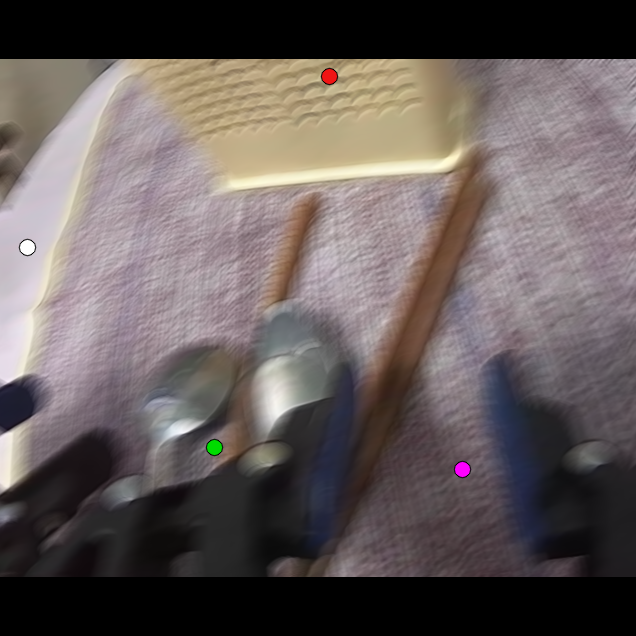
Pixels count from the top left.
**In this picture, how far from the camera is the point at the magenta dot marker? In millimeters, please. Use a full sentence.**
In this image, the depth of the point at the magenta dot marker is roughly 133 mm.

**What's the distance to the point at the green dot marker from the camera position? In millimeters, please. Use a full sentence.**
The estimated depth of the point at the green dot marker from the camera is 174 mm.

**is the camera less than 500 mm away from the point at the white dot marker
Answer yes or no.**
Yes

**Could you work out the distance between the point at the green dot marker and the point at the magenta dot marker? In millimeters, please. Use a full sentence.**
Between the point at the green dot marker and the point at the magenta dot marker, the distance is 92 mm.

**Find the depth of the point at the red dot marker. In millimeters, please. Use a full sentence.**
From the viewpoint of this photo, the point at the red dot marker is 157 mm away.

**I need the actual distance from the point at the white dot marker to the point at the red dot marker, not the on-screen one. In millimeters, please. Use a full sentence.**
Measured point to point, the point at the white dot marker and the point at the red dot marker are 300 mm apart.

